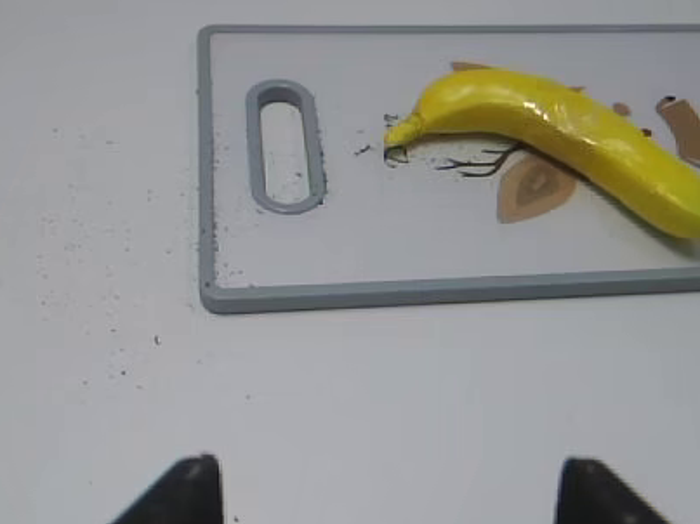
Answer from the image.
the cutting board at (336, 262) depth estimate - 17.2in.
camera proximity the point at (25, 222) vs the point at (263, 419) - The point at (263, 419).
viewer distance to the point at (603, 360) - 16.1in.
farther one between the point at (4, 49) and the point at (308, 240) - The point at (4, 49).
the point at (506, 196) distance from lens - 18.6in.
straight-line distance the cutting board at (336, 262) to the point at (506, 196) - 4.2in.
